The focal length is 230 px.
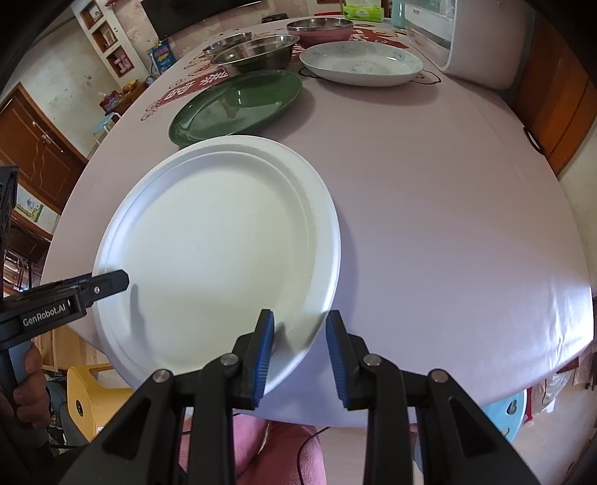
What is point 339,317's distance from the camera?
108 millimetres

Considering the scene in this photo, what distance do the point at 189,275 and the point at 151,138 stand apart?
281 millimetres

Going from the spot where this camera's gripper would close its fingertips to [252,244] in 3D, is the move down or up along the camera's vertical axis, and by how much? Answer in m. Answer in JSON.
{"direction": "up", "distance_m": 0.045}

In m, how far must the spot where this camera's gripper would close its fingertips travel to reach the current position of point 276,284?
0.027

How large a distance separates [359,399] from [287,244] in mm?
105

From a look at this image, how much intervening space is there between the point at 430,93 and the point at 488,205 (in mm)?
187

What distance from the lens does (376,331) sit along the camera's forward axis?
129 mm

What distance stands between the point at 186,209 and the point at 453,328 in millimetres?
220

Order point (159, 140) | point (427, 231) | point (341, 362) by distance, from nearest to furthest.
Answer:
point (341, 362), point (427, 231), point (159, 140)

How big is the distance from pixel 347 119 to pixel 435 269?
0.557 feet

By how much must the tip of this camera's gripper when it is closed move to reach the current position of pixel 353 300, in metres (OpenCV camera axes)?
(0.033, -0.009, 0.009)

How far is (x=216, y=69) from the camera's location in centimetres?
34.2

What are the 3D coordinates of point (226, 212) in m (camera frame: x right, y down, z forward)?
(-0.055, -0.033, 0.164)

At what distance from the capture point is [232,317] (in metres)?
0.135

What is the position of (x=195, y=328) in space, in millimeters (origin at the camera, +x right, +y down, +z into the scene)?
(-68, 47, 133)

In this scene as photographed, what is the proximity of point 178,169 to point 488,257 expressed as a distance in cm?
27.5

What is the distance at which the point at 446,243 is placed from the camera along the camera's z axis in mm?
140

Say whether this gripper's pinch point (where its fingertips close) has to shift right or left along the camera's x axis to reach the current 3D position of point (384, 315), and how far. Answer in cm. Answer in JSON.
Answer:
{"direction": "right", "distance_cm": 5.1}

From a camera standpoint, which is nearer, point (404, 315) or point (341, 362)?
point (341, 362)

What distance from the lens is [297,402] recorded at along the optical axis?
0.398 ft

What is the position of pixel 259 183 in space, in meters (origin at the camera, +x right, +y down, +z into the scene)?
(-0.031, -0.056, 0.168)

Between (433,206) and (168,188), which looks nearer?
(433,206)

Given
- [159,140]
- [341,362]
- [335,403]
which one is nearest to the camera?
[341,362]

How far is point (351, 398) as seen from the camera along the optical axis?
0.207 ft

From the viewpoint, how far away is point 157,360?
122 mm

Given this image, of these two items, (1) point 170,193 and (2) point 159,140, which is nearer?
(1) point 170,193

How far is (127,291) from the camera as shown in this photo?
0.149 m
